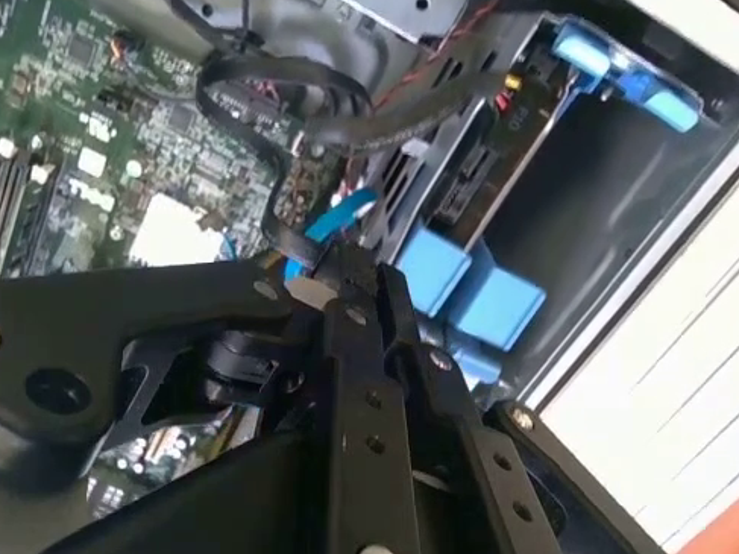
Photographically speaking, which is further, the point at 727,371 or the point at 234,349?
the point at 727,371

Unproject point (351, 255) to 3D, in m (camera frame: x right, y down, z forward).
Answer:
(-0.005, -0.005, 0.149)

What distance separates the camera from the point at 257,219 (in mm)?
340

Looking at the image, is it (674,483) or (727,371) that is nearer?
(727,371)

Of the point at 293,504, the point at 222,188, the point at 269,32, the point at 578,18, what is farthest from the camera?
the point at 222,188

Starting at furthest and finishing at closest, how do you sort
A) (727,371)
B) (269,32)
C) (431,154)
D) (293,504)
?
(727,371)
(269,32)
(431,154)
(293,504)

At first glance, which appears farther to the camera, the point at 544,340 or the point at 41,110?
the point at 41,110

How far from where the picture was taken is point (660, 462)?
0.440 metres

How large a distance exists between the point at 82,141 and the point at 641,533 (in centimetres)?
32.3

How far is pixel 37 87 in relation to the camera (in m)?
0.311

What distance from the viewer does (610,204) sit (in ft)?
0.773

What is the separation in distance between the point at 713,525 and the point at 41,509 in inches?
21.93

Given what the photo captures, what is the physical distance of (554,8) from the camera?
0.616 ft

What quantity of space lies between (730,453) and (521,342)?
0.302 metres

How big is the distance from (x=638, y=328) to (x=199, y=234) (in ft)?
0.928

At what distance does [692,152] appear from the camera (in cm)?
20.1

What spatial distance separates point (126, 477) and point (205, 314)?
37.3 cm

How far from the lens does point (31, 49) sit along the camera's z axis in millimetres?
304

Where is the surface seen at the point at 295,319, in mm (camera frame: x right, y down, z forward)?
(-14, 8, 114)

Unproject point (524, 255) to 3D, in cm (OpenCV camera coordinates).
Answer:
(7.0, -0.9, 27.5)

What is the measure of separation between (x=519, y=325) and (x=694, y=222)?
0.208 feet

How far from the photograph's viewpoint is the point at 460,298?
0.223m

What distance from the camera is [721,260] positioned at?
378 millimetres
